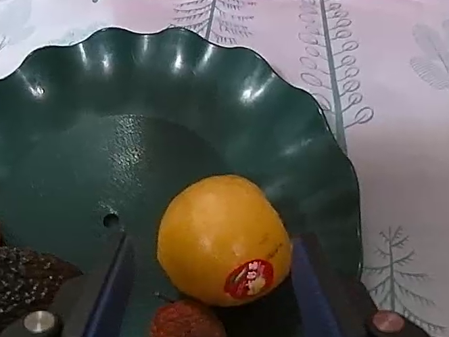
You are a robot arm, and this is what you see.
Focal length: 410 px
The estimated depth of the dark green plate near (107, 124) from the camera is 24 cm.
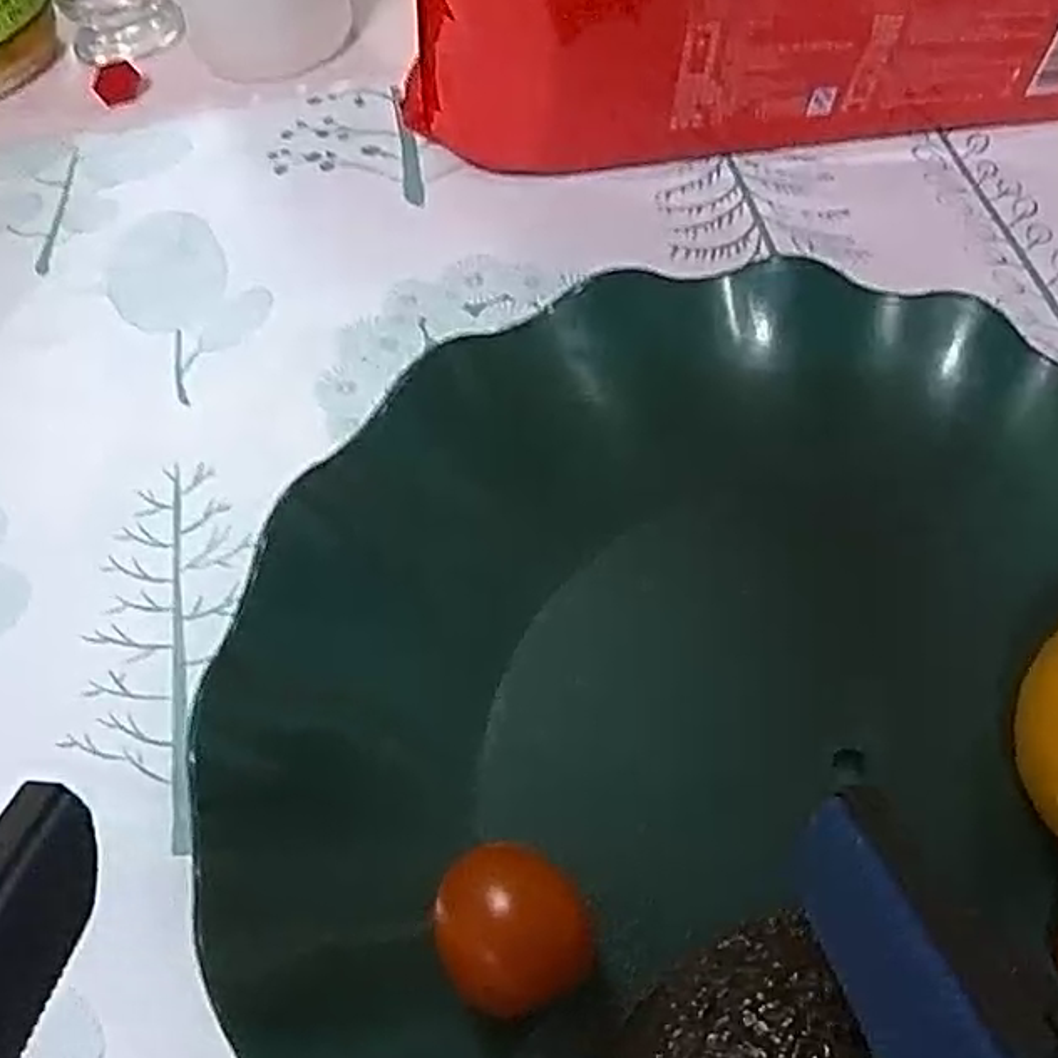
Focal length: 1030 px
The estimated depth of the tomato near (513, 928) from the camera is 16 cm.
